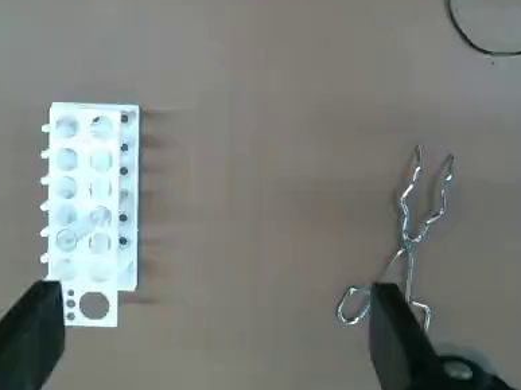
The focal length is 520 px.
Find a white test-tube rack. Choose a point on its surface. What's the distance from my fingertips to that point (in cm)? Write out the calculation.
Where the fingertips would meet: pixel (221, 289), depth ≈ 15.6 cm
White test-tube rack: pixel (90, 207), depth ≈ 51.8 cm
Ahead = object depth - fingertip depth = 51.8 - 15.6 = 36.2 cm
Right of the fingertips ≈ -14.8 cm
Down from the fingertips ≈ 3.6 cm
Straight-line distance = sqrt(ahead^2 + right^2 + down^2) = sqrt(36.2^2 + (-14.8)^2 + 3.6^2) = 39.3 cm
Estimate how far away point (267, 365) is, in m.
0.632
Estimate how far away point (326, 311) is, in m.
0.626
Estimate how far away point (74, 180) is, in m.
0.514
